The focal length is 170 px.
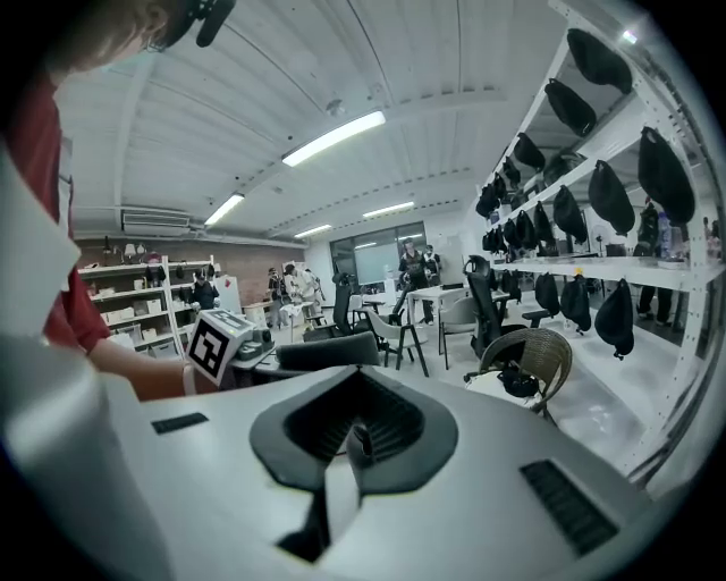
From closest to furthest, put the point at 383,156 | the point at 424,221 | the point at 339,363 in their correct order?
the point at 339,363 < the point at 383,156 < the point at 424,221

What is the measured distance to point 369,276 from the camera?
4798 mm

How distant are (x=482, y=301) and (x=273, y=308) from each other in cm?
484.8

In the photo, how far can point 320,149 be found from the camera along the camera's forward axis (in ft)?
5.045

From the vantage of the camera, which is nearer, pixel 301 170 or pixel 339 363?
pixel 339 363

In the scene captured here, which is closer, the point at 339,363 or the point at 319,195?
the point at 339,363

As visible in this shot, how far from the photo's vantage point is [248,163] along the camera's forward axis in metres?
1.870

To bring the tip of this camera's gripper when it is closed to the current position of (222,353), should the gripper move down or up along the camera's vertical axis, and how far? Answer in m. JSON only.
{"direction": "down", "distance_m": 0.023}

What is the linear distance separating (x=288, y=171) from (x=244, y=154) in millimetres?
771

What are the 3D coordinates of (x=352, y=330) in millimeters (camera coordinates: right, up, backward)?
(-118, -583, -2054)

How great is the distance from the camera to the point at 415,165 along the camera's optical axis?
2.634 meters

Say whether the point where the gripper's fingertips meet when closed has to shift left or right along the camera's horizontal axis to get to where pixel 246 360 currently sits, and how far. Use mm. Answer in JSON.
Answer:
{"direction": "left", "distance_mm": 128}

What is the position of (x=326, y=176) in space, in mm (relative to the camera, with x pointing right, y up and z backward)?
(-625, 1876, -2686)

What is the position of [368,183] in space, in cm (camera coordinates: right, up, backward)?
(12.7, 200.3, -313.7)

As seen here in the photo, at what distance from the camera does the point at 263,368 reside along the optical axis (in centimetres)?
16.6

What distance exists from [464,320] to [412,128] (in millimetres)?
2423

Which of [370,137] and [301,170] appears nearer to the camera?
[370,137]

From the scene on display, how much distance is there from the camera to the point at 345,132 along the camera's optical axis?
4.435 ft

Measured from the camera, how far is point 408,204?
358.6 cm

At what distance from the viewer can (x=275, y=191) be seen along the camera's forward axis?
2.792m

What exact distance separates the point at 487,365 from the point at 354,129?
2.247 metres

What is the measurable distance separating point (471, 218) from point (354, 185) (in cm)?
331.1

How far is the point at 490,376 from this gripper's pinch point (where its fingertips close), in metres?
1.159

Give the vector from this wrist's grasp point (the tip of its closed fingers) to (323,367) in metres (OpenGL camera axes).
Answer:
(-0.038, -0.046, -0.081)

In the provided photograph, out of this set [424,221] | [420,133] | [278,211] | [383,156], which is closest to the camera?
[420,133]

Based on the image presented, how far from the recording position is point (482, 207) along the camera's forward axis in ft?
4.938

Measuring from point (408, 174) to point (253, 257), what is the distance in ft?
14.269
